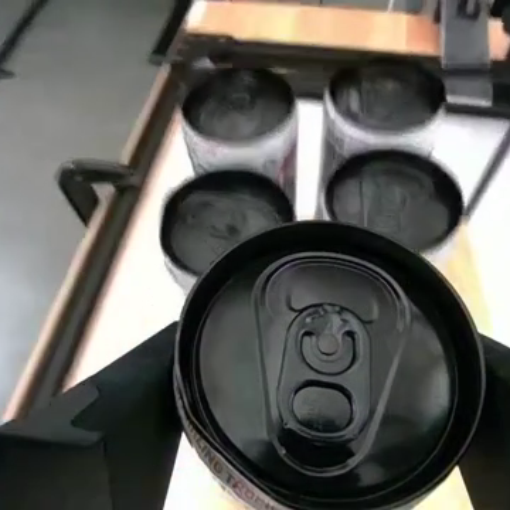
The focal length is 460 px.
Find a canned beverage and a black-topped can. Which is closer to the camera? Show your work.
Canned beverage: pixel (241, 122), depth ≈ 20.6 cm
Black-topped can: pixel (329, 369), depth ≈ 8.3 cm
Depths: 8.3 < 20.6
Answer: black-topped can
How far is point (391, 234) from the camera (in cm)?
17.2
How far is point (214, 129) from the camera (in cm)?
20.5
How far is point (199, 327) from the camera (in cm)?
8.9
